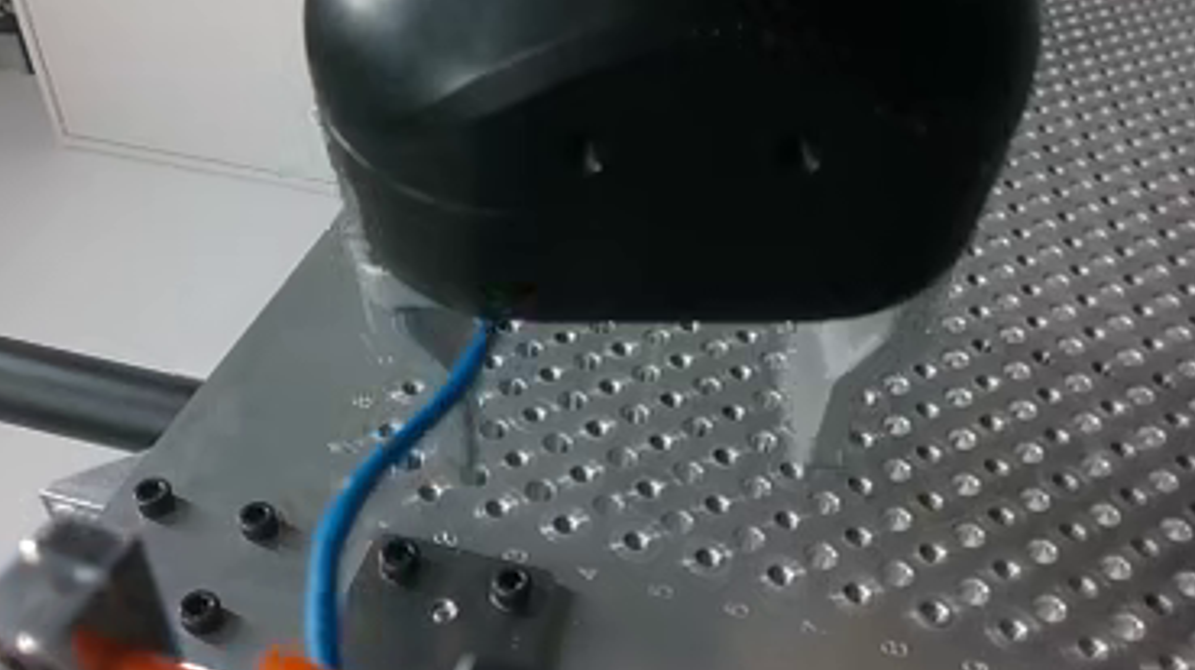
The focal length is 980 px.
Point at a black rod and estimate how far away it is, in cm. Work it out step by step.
Location: (63, 393)
Edges: (15, 422), (33, 343)
Size in pixels = sqrt((33 - 15)**2 + (422 - 343)**2) = 81 px
Actual size ~ 2.9 cm
Distance from the camera = focal length * actual size / size in pixels = 980 * 2.9 / 81 = 35.1 cm
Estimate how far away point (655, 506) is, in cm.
28.2
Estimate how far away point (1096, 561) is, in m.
0.277
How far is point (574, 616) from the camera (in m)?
0.253
